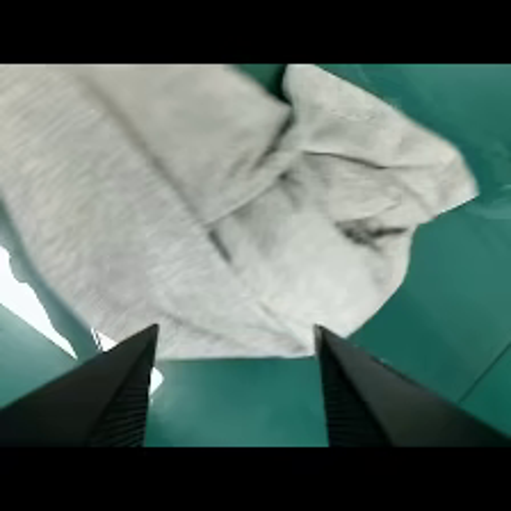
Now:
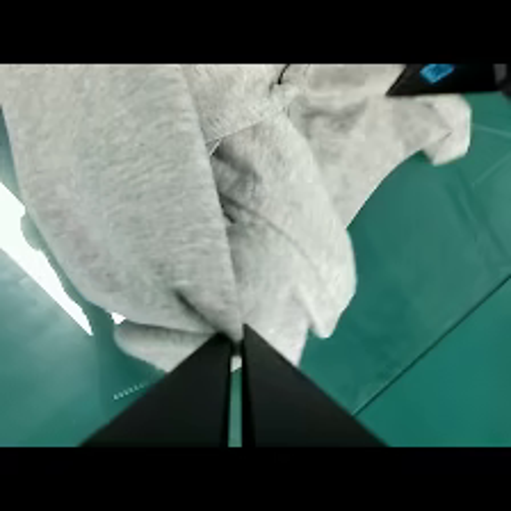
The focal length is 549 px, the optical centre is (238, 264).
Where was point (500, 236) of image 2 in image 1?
[472, 330]
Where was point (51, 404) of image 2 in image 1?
out of view
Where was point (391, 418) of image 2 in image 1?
out of view
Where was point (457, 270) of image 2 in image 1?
[433, 371]
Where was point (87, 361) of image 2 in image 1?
out of view
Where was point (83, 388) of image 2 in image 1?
out of view
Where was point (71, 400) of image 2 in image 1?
out of view
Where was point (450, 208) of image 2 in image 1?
[418, 314]
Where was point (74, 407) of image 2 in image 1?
out of view
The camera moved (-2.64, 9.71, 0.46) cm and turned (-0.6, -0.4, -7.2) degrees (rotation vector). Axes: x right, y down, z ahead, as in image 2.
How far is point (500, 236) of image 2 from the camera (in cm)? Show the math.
In image 1: (472, 330)
Lens distortion: small
Without the rotation = (472, 330) rotated by (0.6, 0.4, 7.2) degrees = (466, 353)
Disparity in y = 353 - 236 = 117 px
Pixels from centre = 353 - 264 = 89 px
Depth = (focal length * move down - pixels from centre * move ahead) / disparity = (549 * 9.71 - 89 * 0.46) / 117 = (5330.79 - 40.94) / 117 = 5289.85 / 117 = 45.2 cm
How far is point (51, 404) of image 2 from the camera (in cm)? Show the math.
In image 1: out of view, so can't triangulate
Depth by eye ~ 36.8 cm
